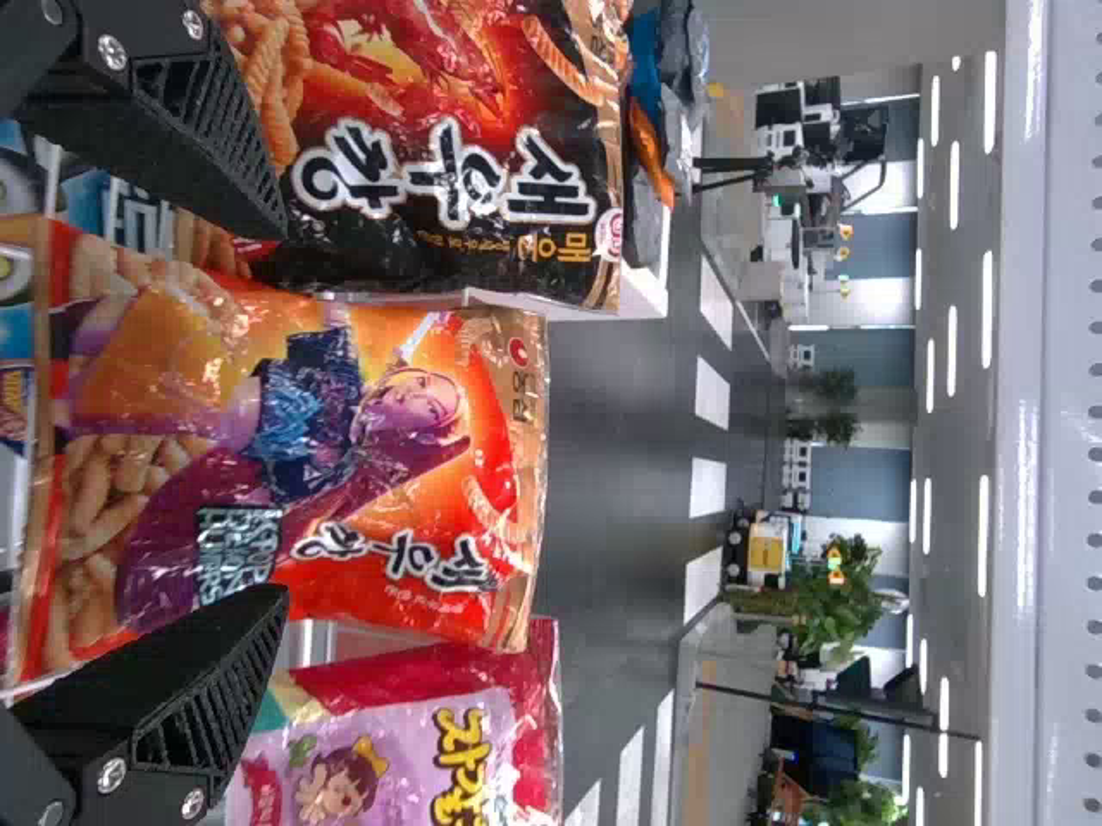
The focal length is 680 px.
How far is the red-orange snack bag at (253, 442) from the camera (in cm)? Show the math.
Real span: about 20.7 cm
Endpoints: (36, 449), (542, 433)
Span in pixels = sqrt((542 - 36)^2 + (449 - 433)^2) = 506 px
Distance = focal length * real span / span in pixels = 680 * 20.7 / 506 = 27.8 cm
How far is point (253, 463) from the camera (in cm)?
26.8
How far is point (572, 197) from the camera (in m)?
0.31
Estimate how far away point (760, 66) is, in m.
2.21
